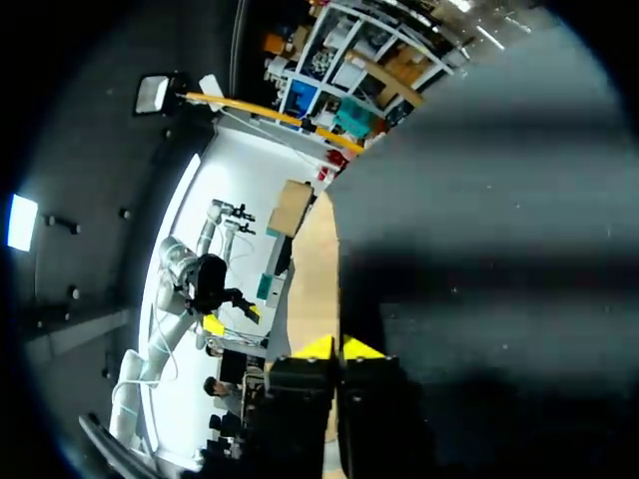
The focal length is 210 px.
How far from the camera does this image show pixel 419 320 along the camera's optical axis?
5.93 inches

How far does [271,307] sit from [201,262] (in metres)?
2.577

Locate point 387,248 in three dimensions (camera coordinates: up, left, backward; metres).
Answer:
(0.008, -0.060, -0.229)

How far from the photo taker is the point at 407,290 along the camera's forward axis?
0.578 feet

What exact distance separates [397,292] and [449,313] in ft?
0.214

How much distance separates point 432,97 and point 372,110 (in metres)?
2.590

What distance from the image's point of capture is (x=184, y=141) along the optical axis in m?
2.440

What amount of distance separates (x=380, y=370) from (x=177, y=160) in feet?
12.760

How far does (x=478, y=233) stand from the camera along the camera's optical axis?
0.404ft

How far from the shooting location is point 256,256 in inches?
118.20

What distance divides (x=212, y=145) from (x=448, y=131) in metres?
3.918

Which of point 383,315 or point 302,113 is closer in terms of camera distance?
point 383,315

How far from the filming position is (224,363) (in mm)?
1664

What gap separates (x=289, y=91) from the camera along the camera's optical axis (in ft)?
7.052

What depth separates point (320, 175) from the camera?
135.72 inches

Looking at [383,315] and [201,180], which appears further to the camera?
[201,180]

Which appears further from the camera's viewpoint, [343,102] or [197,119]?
[197,119]

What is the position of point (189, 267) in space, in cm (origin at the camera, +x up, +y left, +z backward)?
(-2.6, 31.5, -37.4)

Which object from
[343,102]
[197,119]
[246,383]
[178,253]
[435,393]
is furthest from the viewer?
[197,119]

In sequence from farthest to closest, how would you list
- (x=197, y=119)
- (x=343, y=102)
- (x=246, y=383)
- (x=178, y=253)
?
(x=197, y=119) → (x=343, y=102) → (x=246, y=383) → (x=178, y=253)

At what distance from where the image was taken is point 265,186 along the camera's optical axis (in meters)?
3.151

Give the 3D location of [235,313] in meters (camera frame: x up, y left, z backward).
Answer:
(-0.863, 1.480, -2.793)

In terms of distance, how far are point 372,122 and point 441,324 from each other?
274.0cm
